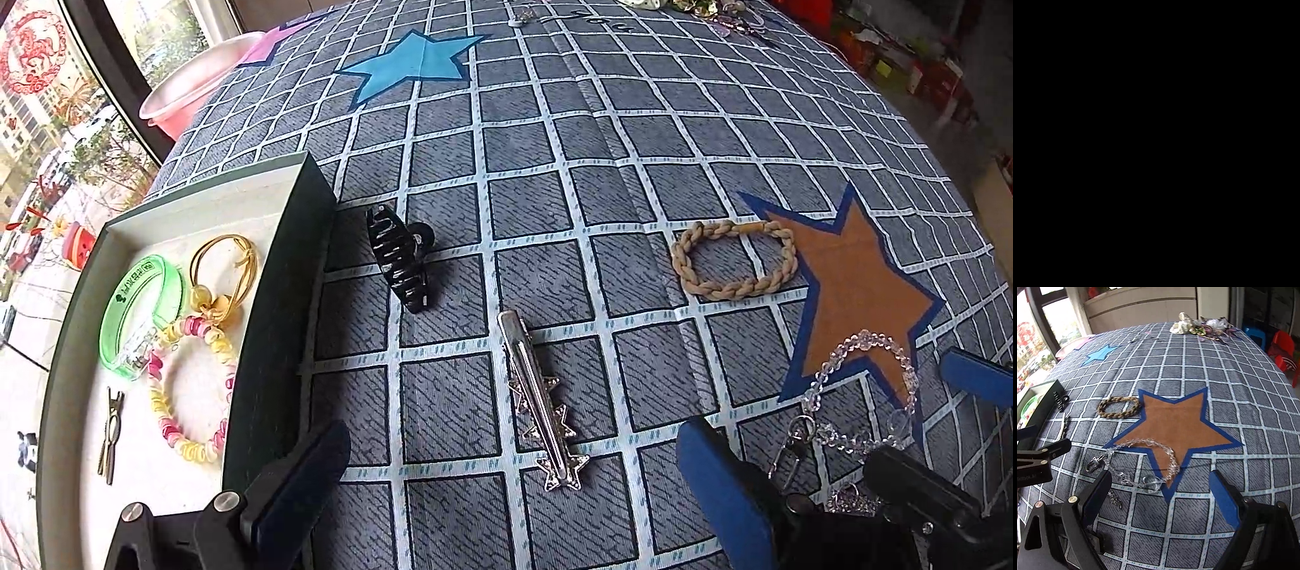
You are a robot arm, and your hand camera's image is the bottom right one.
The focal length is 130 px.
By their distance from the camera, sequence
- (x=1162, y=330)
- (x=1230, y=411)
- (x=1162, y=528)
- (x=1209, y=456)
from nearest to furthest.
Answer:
(x=1162, y=528) → (x=1209, y=456) → (x=1230, y=411) → (x=1162, y=330)

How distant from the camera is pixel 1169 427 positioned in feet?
0.53

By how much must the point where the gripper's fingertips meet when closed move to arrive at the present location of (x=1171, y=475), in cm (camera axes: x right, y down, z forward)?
(1.1, 0.5, 0.3)

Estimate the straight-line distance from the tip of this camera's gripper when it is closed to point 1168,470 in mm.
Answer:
10

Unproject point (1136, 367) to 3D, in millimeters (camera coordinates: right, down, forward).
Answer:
(-44, -123, 246)

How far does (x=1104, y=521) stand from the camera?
0.11m

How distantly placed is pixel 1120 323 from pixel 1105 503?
157.9 cm

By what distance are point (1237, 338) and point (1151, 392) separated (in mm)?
399

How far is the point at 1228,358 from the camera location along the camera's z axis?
23.7 centimetres

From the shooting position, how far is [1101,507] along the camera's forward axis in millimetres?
118

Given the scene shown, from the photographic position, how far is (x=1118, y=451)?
0.15m

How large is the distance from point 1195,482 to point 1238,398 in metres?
0.14

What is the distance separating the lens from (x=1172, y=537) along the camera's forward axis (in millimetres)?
96

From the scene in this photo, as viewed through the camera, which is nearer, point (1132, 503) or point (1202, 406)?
point (1132, 503)

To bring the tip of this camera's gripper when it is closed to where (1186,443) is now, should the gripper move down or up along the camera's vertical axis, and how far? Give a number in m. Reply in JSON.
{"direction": "up", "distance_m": 0.027}

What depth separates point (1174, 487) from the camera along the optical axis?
123 millimetres

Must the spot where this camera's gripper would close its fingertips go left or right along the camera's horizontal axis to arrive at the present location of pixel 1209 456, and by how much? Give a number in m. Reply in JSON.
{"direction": "right", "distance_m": 0.053}

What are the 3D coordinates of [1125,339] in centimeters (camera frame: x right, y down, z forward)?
(-10.8, -29.4, 36.3)

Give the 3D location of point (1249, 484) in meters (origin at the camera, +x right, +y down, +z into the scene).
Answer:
(0.098, 0.058, 0.110)

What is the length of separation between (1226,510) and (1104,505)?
4.69 inches

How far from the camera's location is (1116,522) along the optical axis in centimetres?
10.9

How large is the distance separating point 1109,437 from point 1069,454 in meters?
0.07

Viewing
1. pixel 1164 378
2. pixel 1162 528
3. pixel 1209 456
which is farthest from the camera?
pixel 1164 378

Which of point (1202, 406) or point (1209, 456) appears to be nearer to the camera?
point (1209, 456)

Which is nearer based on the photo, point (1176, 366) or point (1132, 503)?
point (1132, 503)

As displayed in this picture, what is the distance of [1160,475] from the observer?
0.13 m

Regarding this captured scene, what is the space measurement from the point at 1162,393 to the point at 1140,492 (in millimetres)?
138
